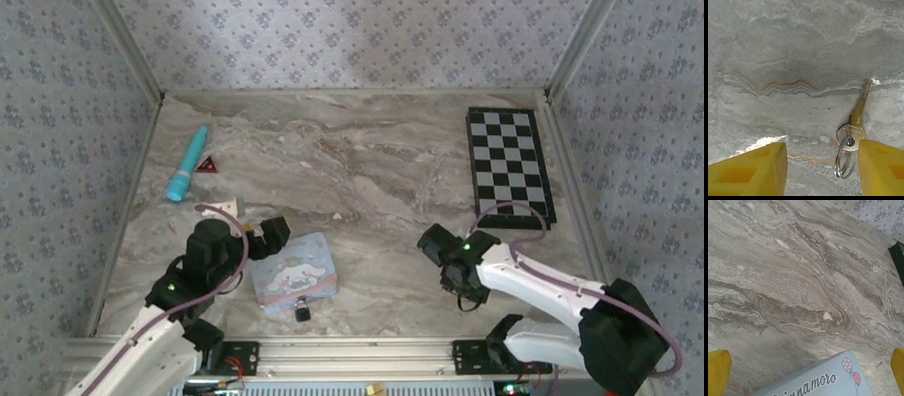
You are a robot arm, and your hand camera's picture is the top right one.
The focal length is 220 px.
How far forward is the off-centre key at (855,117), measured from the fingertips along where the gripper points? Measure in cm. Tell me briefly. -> The axial distance from the jaws to the off-centre key at (855,117) is 2.8 cm.
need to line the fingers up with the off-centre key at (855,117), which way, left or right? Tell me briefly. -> For alignment with the off-centre key at (855,117), the direction of travel is right.
